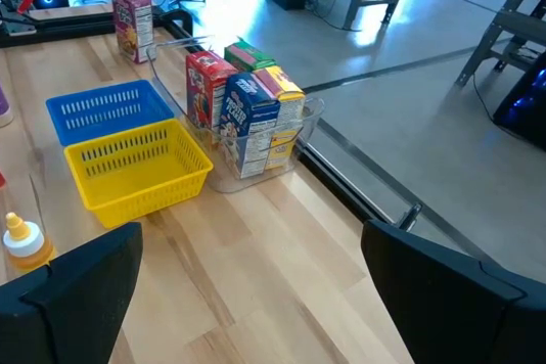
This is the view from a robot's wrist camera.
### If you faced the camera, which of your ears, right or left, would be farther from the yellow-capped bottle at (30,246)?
Left.

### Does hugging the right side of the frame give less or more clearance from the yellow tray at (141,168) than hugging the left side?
More.

